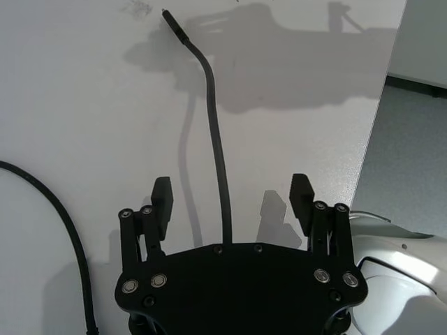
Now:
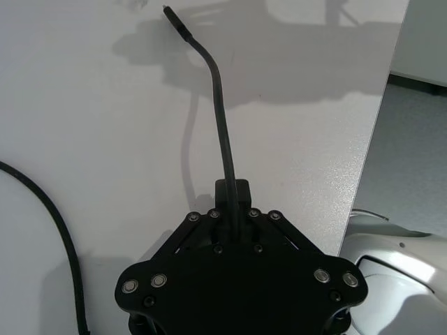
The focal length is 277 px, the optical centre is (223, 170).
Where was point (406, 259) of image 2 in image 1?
[409, 260]
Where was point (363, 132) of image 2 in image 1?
[361, 134]
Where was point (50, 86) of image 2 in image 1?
[58, 92]
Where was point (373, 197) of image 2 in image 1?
[375, 199]
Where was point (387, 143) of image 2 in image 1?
[389, 145]
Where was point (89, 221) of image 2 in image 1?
[96, 222]
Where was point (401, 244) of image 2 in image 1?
[403, 246]
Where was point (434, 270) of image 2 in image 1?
[437, 271]
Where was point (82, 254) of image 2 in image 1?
[89, 255]
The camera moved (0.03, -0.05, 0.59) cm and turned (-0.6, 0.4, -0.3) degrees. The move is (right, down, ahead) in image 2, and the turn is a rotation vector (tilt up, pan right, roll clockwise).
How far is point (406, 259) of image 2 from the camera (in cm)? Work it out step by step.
Same point in image 1: (409, 260)
Lens distortion: small
With the camera's turn undone = (409, 260) rotated by (0.6, -0.4, 0.3) degrees = (405, 257)
Shift in y = 257 - 259 = -2 px, too small to triangulate
Depth by eye ≈ 58.0 cm
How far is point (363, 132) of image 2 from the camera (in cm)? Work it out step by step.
Same point in image 1: (361, 134)
Lens distortion: small
With the camera's turn undone = (361, 134) rotated by (0.6, -0.4, 0.3) degrees = (359, 132)
Shift in x = 359 - 363 = -4 px, too small to triangulate
Depth by eye ≈ 18.6 cm
